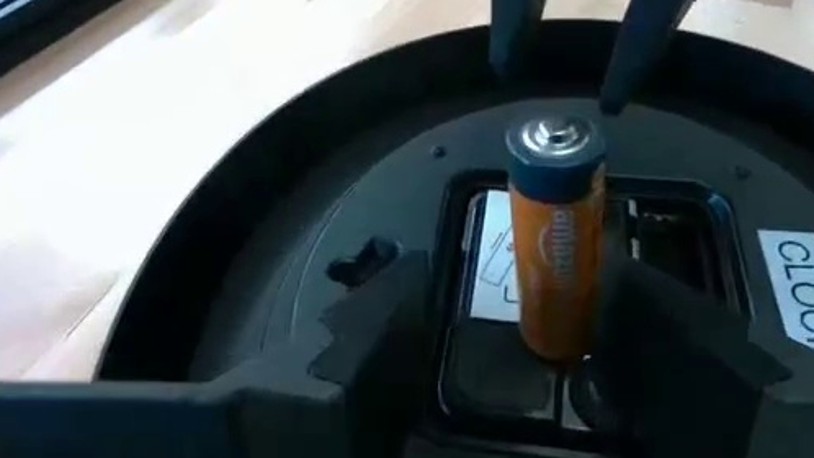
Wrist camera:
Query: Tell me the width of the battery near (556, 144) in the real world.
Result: 1.4 centimeters.
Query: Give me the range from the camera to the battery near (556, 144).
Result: 7.4 centimeters.
